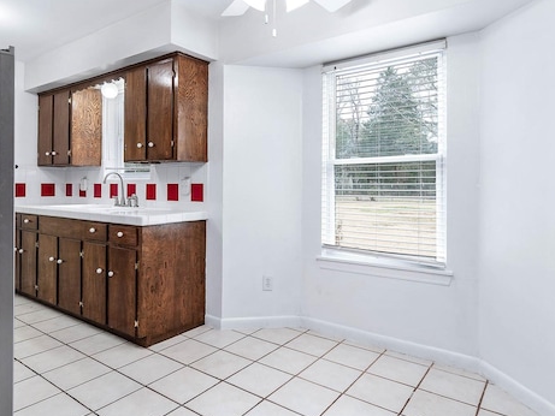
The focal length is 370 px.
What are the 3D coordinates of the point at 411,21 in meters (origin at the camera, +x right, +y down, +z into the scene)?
(0.78, -1.09, 2.09)

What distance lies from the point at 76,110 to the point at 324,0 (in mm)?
2957

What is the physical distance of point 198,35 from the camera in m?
2.82

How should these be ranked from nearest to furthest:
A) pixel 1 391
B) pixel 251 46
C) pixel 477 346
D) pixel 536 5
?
pixel 1 391 < pixel 536 5 < pixel 477 346 < pixel 251 46

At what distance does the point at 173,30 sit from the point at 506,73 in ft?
7.27

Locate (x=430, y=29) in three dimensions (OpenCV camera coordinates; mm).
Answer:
(942, -1102, 2209)

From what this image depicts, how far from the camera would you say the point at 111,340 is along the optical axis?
277cm

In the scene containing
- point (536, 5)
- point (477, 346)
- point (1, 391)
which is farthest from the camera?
point (477, 346)

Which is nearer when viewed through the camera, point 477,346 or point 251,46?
point 477,346

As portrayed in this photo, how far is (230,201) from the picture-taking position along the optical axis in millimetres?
2946

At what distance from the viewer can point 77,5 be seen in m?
2.75

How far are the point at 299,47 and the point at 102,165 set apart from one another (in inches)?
100

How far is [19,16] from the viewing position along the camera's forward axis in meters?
2.93

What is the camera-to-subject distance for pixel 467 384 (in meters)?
2.16

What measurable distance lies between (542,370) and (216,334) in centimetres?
209

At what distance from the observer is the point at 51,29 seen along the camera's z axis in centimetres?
317

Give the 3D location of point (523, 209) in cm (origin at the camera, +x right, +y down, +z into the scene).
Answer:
(133, 1, 196)

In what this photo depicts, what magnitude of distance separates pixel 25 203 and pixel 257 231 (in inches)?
114

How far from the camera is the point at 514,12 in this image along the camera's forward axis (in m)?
1.96

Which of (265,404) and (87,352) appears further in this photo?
(87,352)

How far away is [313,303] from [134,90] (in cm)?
235

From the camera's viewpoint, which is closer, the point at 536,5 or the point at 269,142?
the point at 536,5

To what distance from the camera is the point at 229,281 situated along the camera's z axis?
2.98 metres
